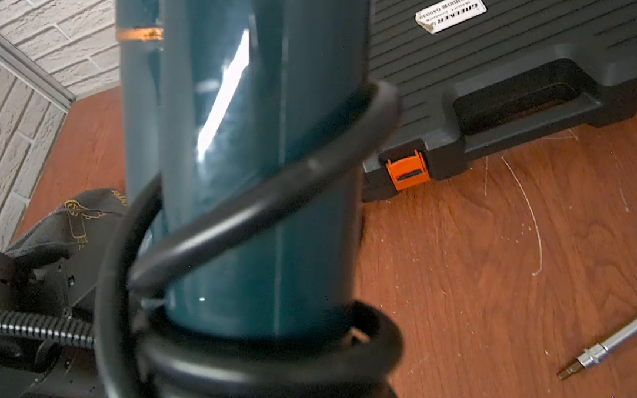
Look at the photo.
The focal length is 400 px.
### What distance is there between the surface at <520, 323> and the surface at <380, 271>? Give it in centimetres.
12.5

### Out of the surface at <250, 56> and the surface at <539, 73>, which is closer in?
surface at <250, 56>

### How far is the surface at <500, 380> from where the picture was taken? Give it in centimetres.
37.3

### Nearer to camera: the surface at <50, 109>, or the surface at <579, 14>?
surface at <579, 14>

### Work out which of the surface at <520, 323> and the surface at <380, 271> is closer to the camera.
surface at <520, 323>

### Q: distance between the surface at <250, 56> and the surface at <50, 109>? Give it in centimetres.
106.3

